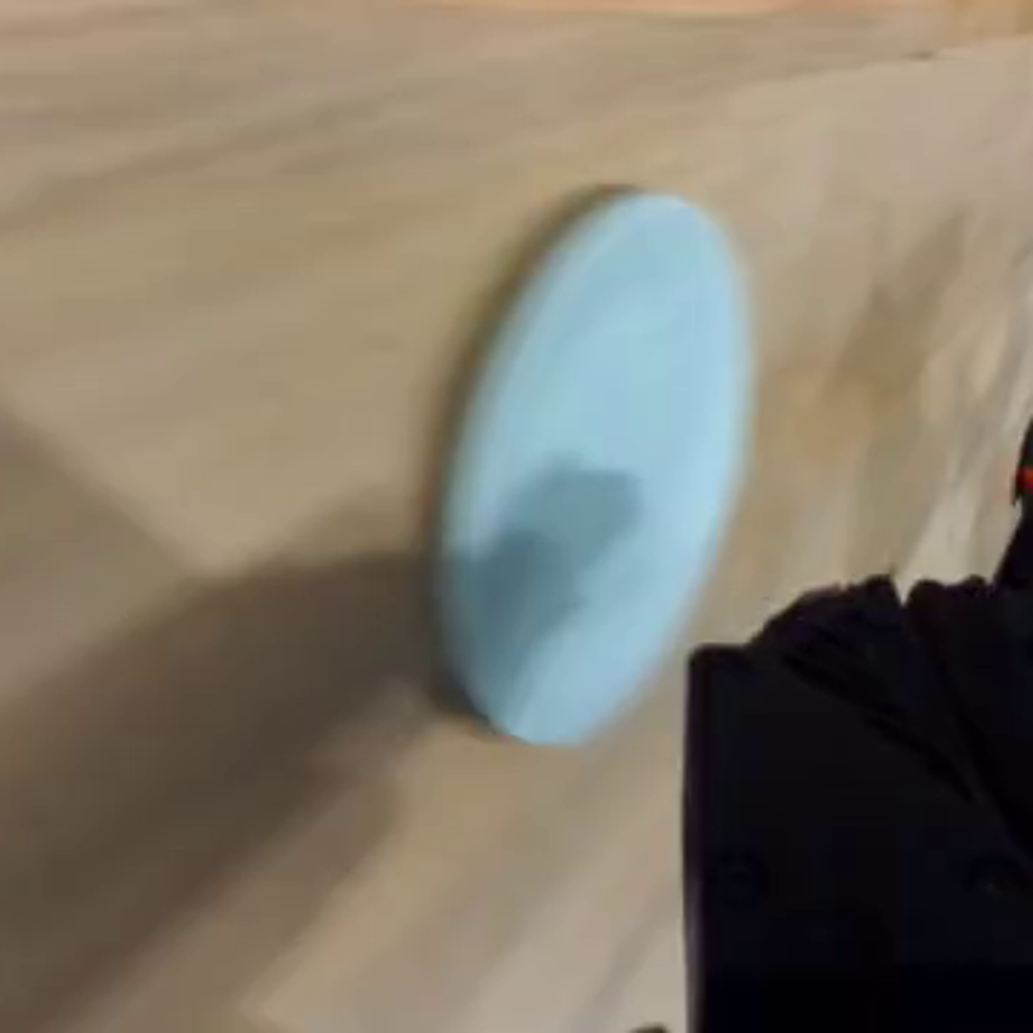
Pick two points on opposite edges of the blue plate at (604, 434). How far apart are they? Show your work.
Actual size ≈ 11.4 cm
Edges: (524, 739), (671, 199)
Size in pixels = √((671 - 524)² + (739 - 199)²) = 560 px
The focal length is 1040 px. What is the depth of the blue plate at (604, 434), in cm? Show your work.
Distance = focal length × actual size / size in pixels = 1040 × 11.4 / 560 = 21.2 cm
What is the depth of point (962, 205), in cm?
48.1
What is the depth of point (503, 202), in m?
0.171
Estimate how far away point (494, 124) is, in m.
0.164
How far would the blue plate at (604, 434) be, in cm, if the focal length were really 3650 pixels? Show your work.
Distance = focal length × actual size / size in pixels = 3650 × 11.4 / 560 = 74.3 cm
